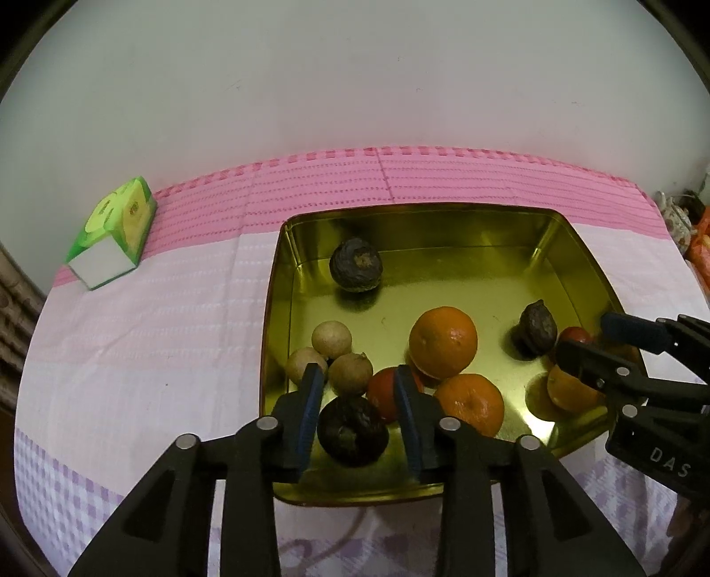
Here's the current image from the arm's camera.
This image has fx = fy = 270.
### Tell me if the shiny brass-coloured tray @ (284, 266) is nearer to the camera than 7 centimetres. True or false?
False.

### Who's closer to the camera, the wrinkled dark fruit @ (352, 437) or point (309, 210)?
The wrinkled dark fruit @ (352, 437).

### Guess how far point (272, 391) is from the lens. (Unit: cm)
Approx. 12.5 centimetres.

### Camera-to-point (184, 120) range (cm)?
Approx. 25.9 centimetres.

### Estimate depth: point (246, 351). (Unit: cm)
Approx. 17.9 centimetres.

### Can you measure the wrinkled dark fruit @ (352, 437) to the shiny brass-coloured tray @ (284, 266) (cm)?
Approx. 11.5 centimetres.

### Next: point (347, 127) or point (307, 440), which is closer to the camera?
Point (307, 440).

